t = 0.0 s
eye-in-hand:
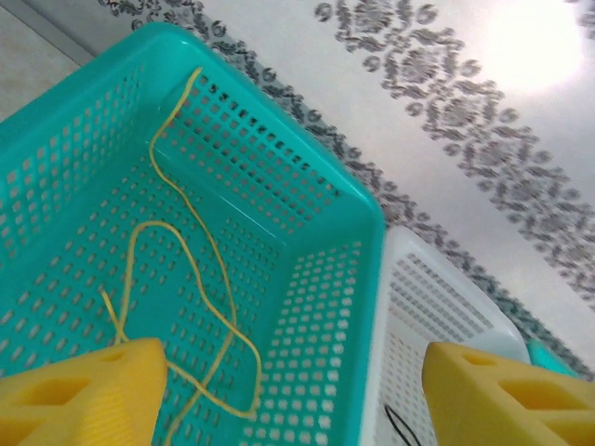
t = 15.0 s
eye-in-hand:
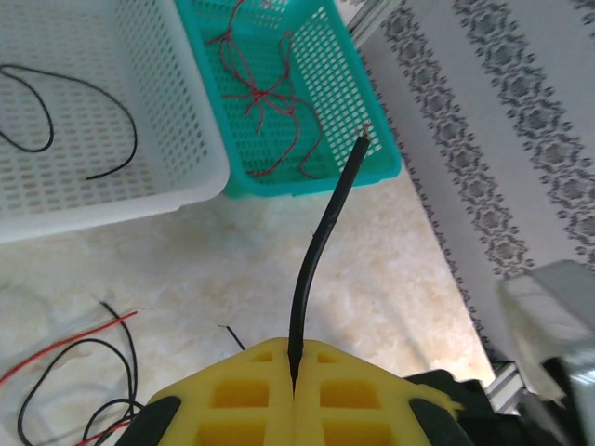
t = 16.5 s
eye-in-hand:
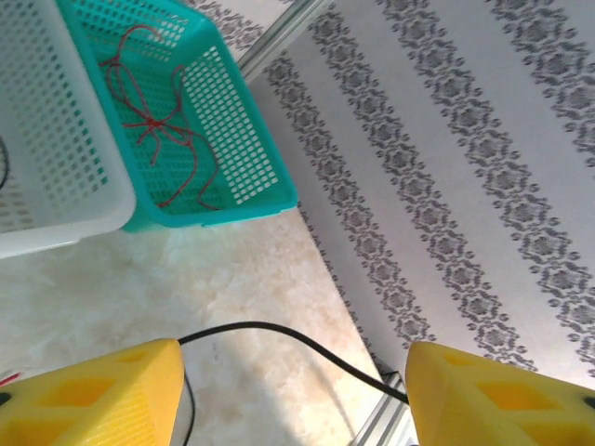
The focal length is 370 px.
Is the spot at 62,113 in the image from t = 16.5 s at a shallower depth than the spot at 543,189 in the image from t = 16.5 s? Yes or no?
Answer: Yes.
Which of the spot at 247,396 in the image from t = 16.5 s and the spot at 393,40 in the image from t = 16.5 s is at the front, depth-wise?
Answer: spot at 247,396 in the image from t = 16.5 s
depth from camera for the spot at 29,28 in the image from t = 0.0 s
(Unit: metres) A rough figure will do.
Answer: 0.33
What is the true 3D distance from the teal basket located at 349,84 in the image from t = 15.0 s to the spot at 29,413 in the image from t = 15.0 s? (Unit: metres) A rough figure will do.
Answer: 0.54
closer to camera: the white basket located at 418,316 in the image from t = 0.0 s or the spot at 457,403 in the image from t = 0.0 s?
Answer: spot at 457,403 in the image from t = 0.0 s
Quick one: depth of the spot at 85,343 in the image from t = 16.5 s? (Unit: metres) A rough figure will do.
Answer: 0.34
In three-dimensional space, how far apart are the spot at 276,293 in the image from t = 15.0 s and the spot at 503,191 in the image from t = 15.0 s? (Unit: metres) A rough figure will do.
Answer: 0.44
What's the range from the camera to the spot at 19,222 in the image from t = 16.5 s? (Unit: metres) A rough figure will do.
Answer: 0.34
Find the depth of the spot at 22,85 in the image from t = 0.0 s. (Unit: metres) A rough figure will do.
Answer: 0.30
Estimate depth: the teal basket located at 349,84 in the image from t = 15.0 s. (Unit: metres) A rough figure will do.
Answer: 0.55
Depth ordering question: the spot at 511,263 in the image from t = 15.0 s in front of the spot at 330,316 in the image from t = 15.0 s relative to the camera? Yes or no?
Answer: No.
